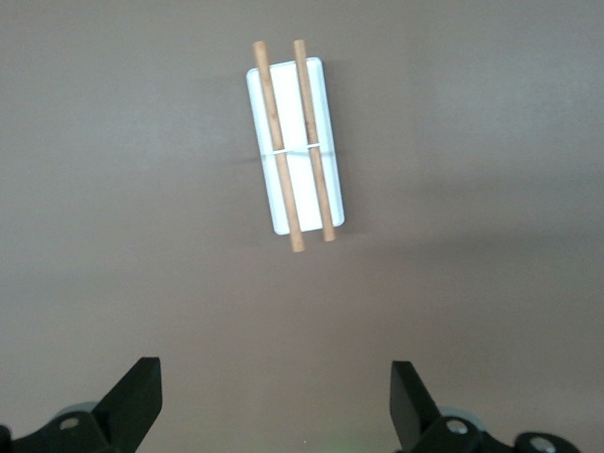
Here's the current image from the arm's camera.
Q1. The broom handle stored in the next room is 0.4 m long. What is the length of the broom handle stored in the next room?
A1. 0.4 m

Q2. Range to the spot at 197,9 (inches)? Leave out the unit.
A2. 21.6

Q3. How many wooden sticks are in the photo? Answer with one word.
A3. Two

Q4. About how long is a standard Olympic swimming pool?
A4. A standard Olympic swimming pool is 50 meters long.

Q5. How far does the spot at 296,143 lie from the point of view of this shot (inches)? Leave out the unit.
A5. 22.3

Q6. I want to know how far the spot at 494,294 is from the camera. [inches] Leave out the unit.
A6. 24.0

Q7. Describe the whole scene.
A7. A white, rounded rectangular object with wooden sticks lying lengthwise across it rests on a plain grayish-brown surface. Black gripper fingers reach in from the bottom corners of the view. The rest of the surface is empty.

